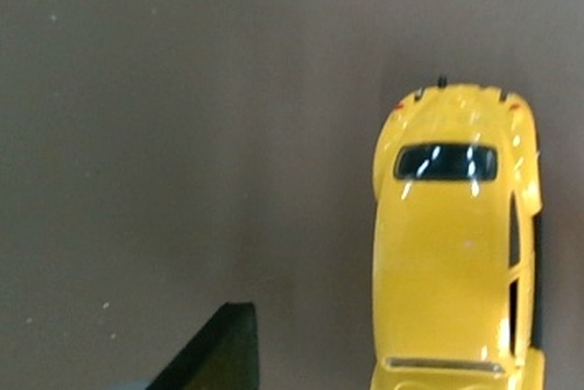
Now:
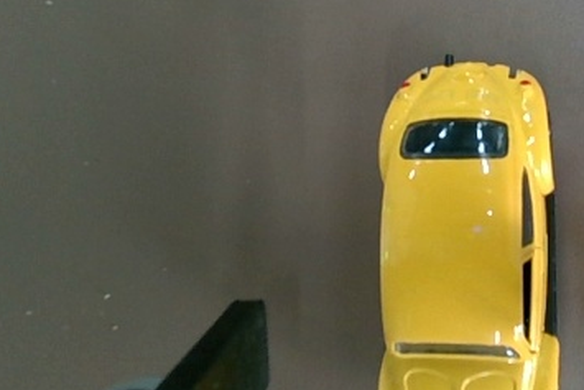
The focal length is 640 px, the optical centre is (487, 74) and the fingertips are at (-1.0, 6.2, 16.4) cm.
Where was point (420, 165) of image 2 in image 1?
[412, 186]
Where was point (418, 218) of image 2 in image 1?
[409, 237]
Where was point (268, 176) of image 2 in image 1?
[266, 187]
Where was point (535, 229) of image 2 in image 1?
[522, 249]
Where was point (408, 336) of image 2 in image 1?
[398, 351]
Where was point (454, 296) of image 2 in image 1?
[443, 314]
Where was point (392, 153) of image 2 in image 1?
[385, 174]
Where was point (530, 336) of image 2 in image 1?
[516, 351]
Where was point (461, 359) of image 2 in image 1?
[449, 373]
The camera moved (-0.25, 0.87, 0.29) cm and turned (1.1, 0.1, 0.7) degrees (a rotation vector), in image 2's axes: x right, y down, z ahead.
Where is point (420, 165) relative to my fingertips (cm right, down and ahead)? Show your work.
Same point in image 1: (412, 186)
Lens distortion: small
Without the rotation = (412, 186) rotated by (-1.1, -0.1, -0.7) degrees = (412, 200)
Parallax in y = 200 - 165 = 35 px
Pixels from centre = 200 - 74 = 126 px
Depth = (focal length * move down - pixels from centre * move ahead) / parallax = (640 * 0.87 - 126 * 0.29) / 35 = (556.8 - 36.54) / 35 = 520.26 / 35 = 14.9 cm
Right of the camera = (x - centre x) * depth / focal length = (420 - 487) * 14.9 / 640 = -1.6 cm
Down from the camera = (y - centre y) * depth / focal length = (165 - 74) * 14.9 / 640 = 2.1 cm
From the fingertips = (right, down, depth) - fingertips = (-1.6, 2.1, 14.9) - (-1.0, 6.2, 16.4) = (-0.6, -4.1, -1.5) cm
Between the fingers? no
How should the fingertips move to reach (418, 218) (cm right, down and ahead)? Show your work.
Same point in image 1: (409, 237)
Lens distortion: small
Without the rotation = (409, 237) rotated by (-1.1, -0.1, -0.7) degrees = (410, 251)
Parallax in y = 251 - 218 = 33 px
Pixels from centre = 251 - 74 = 177 px
Depth = (focal length * move down - pixels from centre * move ahead) / parallax = (640 * 0.87 - 177 * 0.29) / 33 = (556.8 - 51.33) / 33 = 505.47 / 33 = 15.3 cm
Right of the camera = (x - centre x) * depth / focal length = (418 - 487) * 15.3 / 640 = -1.6 cm
Down from the camera = (y - centre y) * depth / focal length = (218 - 74) * 15.3 / 640 = 3.4 cm
From the fingertips = (right, down, depth) - fingertips = (-1.6, 3.4, 15.3) - (-1.0, 6.2, 16.4) = (-0.6, -2.8, -1.1) cm
Between the fingers? no
